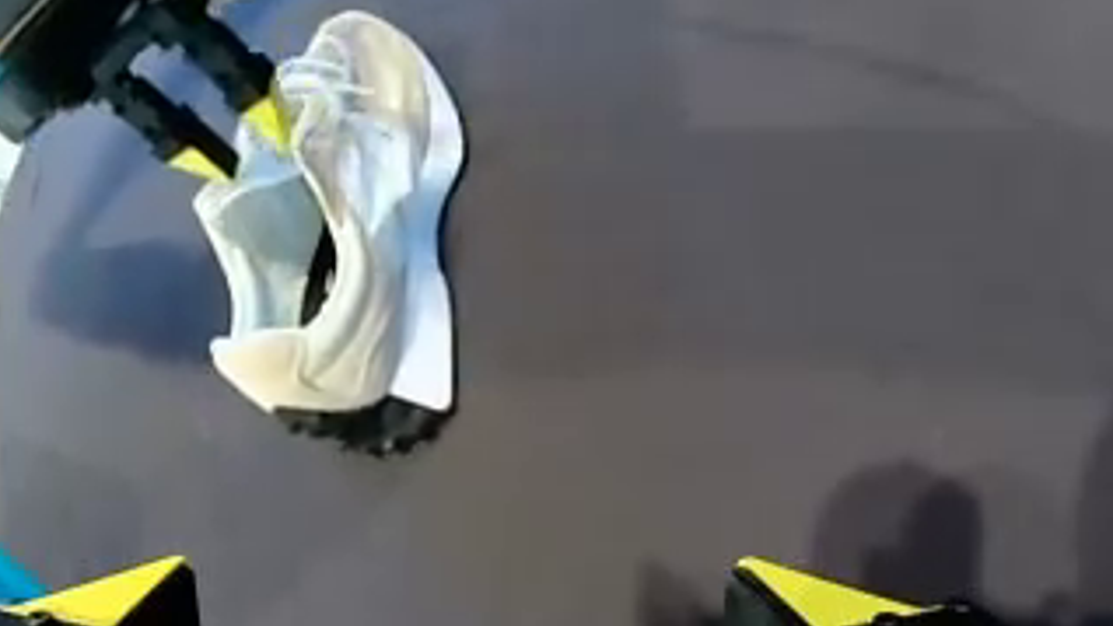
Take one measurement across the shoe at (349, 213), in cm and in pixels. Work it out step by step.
True size ≈ 13.4 cm
Opposite edges: (201, 213), (439, 213)
Size in pixels = 439 - 201 = 238 px
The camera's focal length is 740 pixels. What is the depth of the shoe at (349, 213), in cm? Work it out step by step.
Depth = focal length · true size / size in pixels = 740 · 13.4 / 238 = 41.7 cm
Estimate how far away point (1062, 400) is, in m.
0.22
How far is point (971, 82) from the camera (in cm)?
28.1
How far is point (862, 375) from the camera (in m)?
0.28
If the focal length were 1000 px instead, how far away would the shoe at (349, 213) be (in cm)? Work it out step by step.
Depth = focal length · true size / size in pixels = 1000 · 13.4 / 238 = 56.3 cm
